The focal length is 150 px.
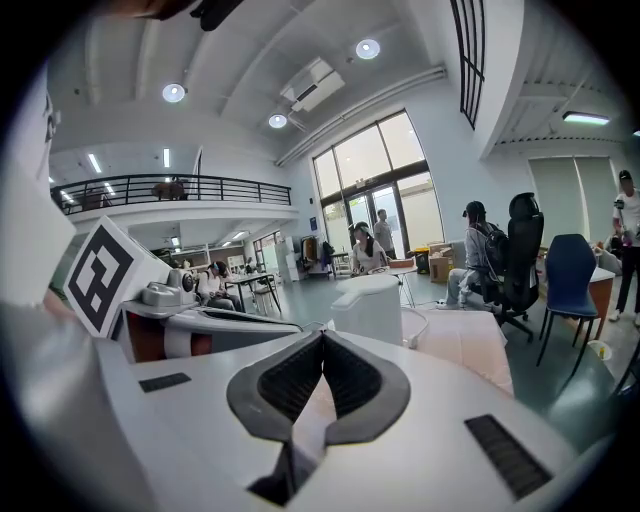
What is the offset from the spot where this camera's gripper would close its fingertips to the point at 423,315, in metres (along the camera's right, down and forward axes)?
(0.412, 0.184, 0.409)

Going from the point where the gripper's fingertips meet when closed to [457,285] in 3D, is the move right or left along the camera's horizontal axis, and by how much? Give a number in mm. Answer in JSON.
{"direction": "right", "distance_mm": 1538}

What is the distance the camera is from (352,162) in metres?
4.313

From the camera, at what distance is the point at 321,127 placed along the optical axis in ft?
12.775

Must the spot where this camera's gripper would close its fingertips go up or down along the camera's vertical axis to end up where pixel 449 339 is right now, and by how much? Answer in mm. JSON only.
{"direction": "down", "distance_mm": 206}

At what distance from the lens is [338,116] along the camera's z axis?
3.510 metres

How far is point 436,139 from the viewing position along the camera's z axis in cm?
254.5

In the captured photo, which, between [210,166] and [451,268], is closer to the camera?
[451,268]

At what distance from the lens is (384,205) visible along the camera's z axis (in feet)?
13.136

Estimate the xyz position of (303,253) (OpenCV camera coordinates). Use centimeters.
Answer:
(-68.1, -10.2, 542.5)

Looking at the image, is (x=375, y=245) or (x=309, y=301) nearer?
(x=375, y=245)

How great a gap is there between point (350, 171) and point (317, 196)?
1.418 m

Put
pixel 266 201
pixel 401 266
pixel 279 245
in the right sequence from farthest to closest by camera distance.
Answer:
pixel 279 245
pixel 266 201
pixel 401 266

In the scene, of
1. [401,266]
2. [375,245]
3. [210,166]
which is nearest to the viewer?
[401,266]

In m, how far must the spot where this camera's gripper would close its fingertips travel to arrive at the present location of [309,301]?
3.227

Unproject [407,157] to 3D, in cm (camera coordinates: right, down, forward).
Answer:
(229.3, -266.5, 331.7)

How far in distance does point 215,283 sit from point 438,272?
3968 mm

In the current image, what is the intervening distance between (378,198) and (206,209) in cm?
487.4

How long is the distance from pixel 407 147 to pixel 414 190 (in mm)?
1243

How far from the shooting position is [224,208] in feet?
12.479

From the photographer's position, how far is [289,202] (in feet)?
18.886

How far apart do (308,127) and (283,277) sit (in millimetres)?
5634

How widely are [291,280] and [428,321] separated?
5.436m

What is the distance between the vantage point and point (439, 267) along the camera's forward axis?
2499 millimetres

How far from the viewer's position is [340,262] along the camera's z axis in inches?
196.06

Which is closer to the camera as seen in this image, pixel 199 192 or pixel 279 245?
pixel 199 192

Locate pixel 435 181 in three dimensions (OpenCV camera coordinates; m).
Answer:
(2.650, -1.755, 2.830)
